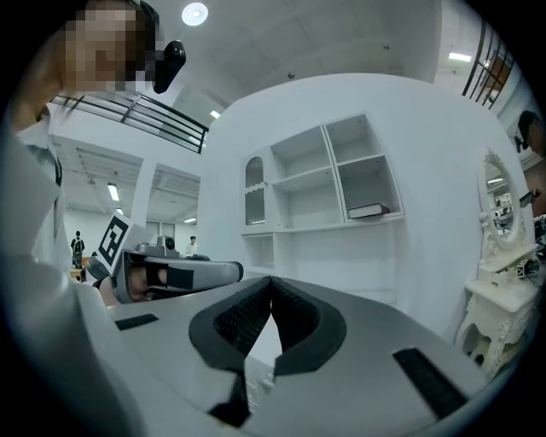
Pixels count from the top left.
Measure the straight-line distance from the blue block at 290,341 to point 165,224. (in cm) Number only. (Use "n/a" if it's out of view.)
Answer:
n/a
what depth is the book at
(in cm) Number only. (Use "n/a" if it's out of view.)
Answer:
51.6
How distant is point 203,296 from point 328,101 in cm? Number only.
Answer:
148.9
